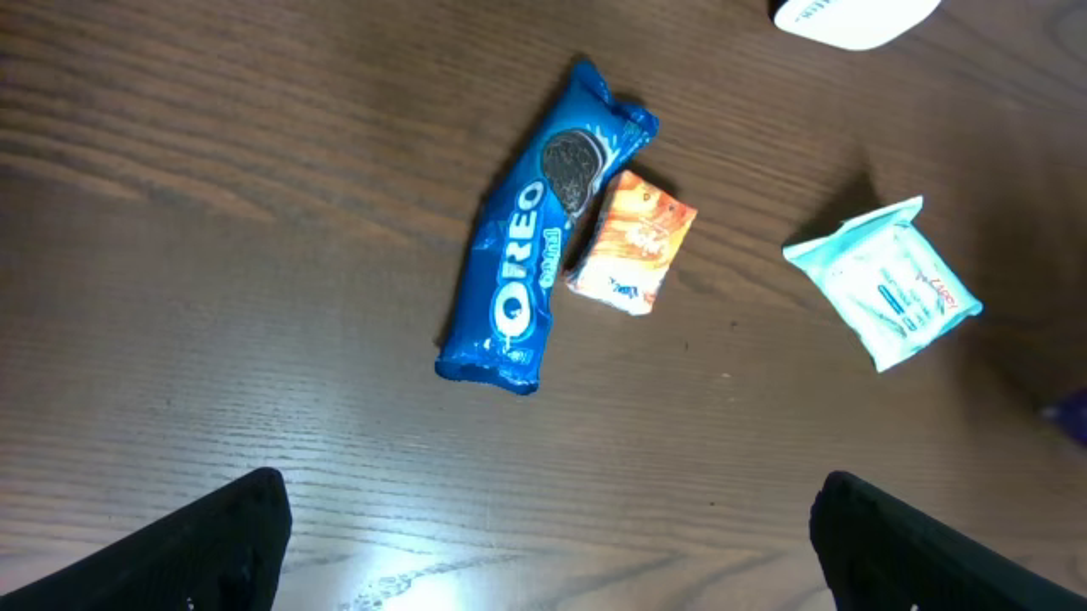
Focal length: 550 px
Question: What does the orange packet seen at <617, 277> measure lengthwise, in centimeters?
Answer: 7.0

Question: how far away is the orange packet seen at <617, 277> from the camera in this shot
In centimeters, please.
Answer: 31.8

